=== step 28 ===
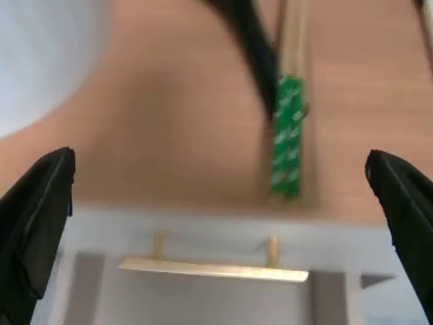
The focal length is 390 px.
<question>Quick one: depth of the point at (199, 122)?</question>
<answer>The camera is 251 mm from the point at (199, 122).</answer>
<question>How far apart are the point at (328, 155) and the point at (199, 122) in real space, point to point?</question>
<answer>84 mm or so.</answer>
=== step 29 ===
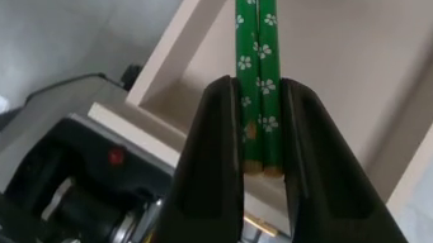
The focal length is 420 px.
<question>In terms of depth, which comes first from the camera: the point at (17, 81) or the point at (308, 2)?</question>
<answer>The point at (308, 2) is nearer.</answer>
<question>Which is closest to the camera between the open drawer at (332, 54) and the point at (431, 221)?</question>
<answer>The closer one is the open drawer at (332, 54).</answer>
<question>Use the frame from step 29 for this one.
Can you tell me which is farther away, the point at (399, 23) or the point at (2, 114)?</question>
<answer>The point at (2, 114), by depth.</answer>
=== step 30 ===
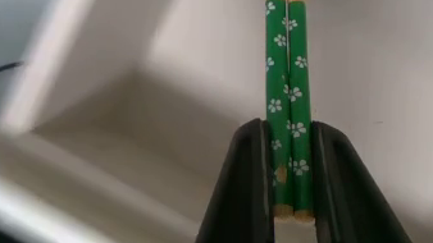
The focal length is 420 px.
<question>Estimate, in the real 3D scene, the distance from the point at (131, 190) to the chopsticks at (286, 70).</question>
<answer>It's about 182 mm.</answer>
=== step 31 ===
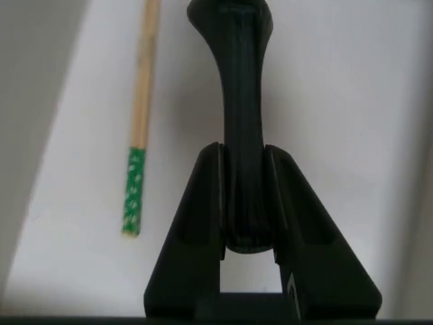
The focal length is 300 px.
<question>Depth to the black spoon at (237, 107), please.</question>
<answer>Close to 137 mm.</answer>
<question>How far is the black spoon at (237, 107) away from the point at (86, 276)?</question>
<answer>That's roughly 209 mm.</answer>
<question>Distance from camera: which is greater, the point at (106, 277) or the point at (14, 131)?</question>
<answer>Looks like the point at (106, 277).</answer>
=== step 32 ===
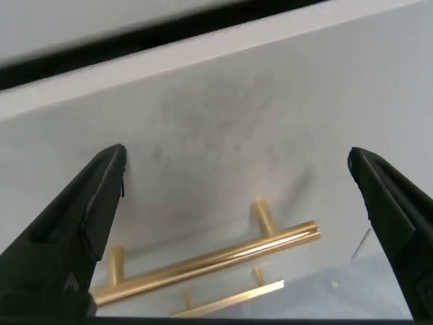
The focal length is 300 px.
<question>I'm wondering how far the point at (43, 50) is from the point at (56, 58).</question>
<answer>Approximately 6 mm.</answer>
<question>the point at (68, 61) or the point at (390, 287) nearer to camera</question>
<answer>the point at (68, 61)</answer>
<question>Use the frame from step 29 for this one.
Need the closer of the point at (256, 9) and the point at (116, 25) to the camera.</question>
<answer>The point at (256, 9) sits closer.</answer>
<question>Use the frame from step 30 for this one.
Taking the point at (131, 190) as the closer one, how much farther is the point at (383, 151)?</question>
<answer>It's 91 mm deeper.</answer>
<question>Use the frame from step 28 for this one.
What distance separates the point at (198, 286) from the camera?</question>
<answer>The depth is 596 mm.</answer>
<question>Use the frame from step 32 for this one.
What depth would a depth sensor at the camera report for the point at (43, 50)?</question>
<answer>About 146 mm from the camera.</answer>
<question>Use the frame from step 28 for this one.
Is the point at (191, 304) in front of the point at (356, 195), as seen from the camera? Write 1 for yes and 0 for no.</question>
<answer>0</answer>
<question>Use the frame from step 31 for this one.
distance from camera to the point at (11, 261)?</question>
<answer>It's roughly 249 mm from the lens.</answer>
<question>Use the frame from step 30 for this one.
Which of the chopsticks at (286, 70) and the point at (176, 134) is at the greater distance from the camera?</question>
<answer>The point at (176, 134), I'd say.</answer>
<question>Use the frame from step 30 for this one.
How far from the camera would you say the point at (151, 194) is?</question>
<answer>It's roughly 293 mm from the lens.</answer>
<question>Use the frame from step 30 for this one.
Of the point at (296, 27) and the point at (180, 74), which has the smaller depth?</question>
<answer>That would be the point at (296, 27).</answer>
